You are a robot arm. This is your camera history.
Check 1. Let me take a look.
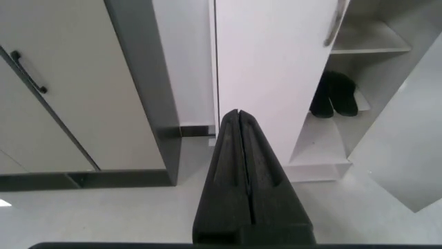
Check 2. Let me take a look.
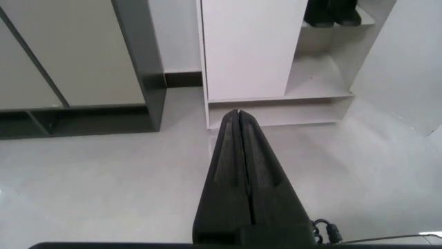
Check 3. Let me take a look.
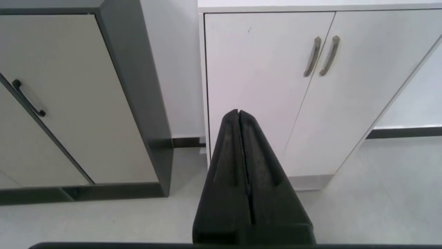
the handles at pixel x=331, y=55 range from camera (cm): 50.5
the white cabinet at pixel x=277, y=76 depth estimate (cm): 54.9
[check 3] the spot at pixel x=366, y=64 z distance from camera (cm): 53.7
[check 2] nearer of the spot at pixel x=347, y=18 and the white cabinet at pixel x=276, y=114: spot at pixel x=347, y=18
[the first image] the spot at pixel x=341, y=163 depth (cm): 89.4
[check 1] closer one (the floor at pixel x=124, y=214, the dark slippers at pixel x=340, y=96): dark slippers
